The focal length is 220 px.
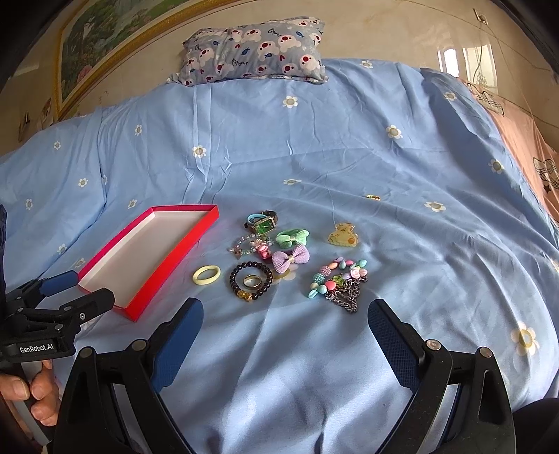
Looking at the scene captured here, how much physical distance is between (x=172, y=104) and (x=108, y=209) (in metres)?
0.49

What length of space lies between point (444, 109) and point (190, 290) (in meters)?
0.81

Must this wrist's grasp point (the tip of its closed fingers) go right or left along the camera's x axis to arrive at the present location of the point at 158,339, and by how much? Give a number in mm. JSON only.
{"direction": "left", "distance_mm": 52}

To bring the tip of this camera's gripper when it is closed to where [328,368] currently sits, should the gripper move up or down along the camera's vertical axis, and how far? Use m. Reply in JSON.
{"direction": "down", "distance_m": 0.062}

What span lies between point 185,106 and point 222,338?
727mm

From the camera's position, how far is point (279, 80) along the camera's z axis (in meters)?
0.56

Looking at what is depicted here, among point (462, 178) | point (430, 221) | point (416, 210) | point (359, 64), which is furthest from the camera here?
point (359, 64)

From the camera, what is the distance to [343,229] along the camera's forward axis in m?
0.29

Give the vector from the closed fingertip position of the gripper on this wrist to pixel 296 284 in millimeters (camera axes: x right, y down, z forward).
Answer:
(14, 16, 118)

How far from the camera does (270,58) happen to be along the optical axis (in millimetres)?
496

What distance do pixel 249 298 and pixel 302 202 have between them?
0.23 meters

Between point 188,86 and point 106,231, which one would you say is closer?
point 106,231

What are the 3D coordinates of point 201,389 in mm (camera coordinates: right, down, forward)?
(-69, 125, 138)

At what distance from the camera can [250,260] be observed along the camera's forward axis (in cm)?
30.4

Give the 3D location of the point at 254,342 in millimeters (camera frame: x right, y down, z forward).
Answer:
(-26, 92, 175)

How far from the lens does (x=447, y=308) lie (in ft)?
0.54

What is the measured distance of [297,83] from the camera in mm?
552

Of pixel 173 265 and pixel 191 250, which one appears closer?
pixel 173 265

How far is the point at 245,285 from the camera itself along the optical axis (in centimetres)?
25.3

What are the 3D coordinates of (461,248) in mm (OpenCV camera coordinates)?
(251, 12, 227)

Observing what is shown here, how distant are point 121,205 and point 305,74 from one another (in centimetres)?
80.5

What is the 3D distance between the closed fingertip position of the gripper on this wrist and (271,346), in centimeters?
6.9

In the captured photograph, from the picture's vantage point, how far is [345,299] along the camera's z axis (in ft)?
0.69

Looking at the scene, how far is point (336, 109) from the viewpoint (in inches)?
21.27

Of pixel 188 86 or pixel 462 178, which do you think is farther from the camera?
pixel 188 86

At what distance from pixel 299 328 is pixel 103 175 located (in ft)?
3.38

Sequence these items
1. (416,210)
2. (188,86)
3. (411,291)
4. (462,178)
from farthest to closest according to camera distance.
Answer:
(188,86) > (462,178) > (416,210) > (411,291)
